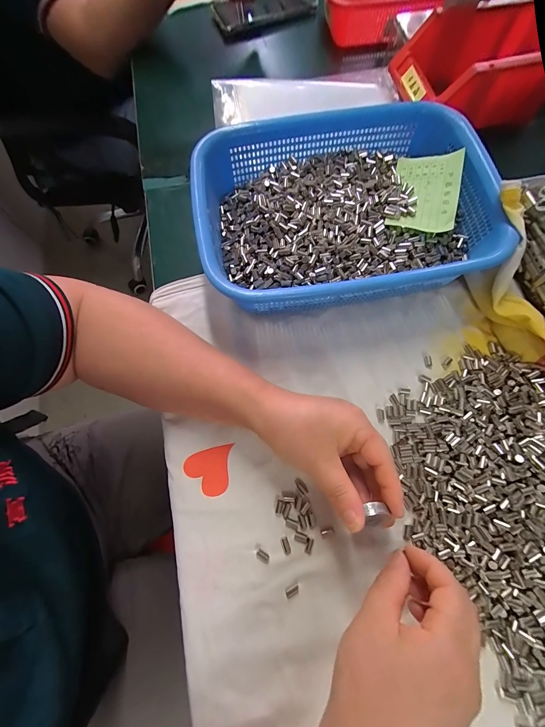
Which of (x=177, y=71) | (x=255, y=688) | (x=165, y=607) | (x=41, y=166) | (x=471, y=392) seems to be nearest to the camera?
(x=255, y=688)

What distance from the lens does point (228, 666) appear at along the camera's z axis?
8.89 inches

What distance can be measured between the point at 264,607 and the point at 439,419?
0.222 m

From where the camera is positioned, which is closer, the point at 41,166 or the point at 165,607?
the point at 165,607

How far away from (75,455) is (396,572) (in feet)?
1.333

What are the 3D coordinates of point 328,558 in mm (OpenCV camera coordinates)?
(47, 165, 248)

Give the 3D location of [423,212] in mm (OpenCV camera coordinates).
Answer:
(155, -156, 301)

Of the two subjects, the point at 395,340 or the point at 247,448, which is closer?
the point at 247,448

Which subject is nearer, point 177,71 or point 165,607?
point 165,607

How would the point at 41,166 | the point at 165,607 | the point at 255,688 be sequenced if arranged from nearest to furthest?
the point at 255,688, the point at 165,607, the point at 41,166

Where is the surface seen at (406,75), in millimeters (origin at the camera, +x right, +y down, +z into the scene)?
(170, -364, 370)

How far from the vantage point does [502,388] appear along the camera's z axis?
0.275m

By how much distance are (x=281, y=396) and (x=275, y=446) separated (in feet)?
0.126

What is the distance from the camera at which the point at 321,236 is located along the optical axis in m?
0.293

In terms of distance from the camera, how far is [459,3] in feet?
1.141

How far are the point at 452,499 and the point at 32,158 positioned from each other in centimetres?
113.7

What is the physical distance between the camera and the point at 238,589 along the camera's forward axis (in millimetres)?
241

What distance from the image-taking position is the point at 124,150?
685 mm

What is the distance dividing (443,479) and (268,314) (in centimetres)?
22.4

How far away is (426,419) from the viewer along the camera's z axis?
0.917ft

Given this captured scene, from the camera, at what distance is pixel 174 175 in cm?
38.0

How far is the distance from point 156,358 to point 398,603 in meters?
0.244

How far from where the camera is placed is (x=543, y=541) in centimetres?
23.0
